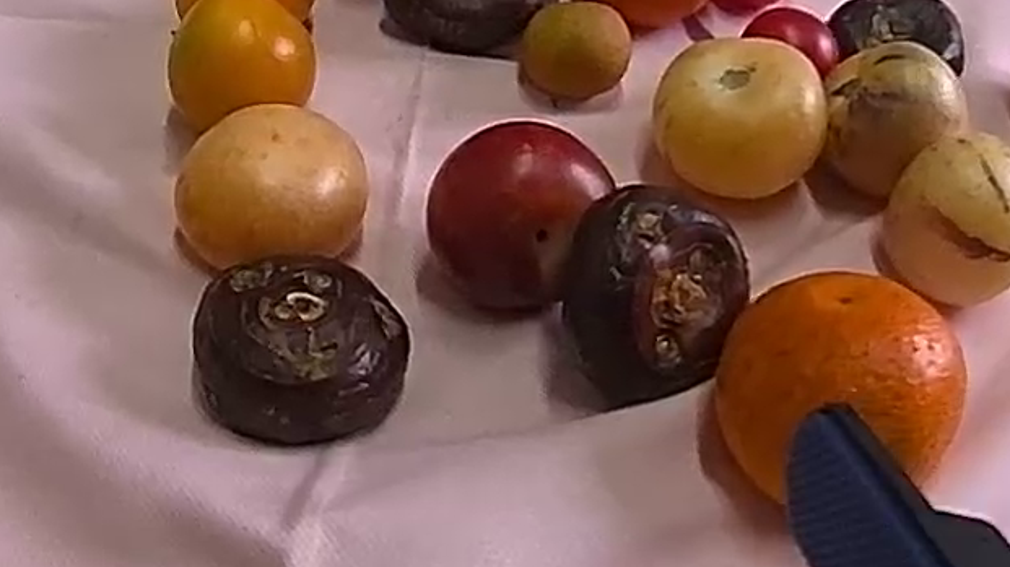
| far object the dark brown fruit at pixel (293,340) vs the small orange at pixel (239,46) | The small orange |
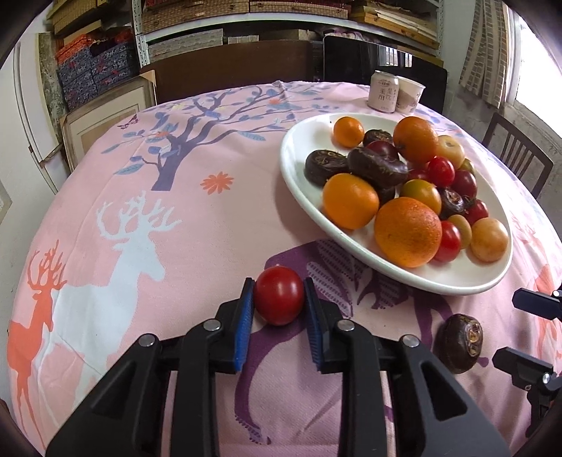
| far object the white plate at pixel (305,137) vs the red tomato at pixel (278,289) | The white plate |
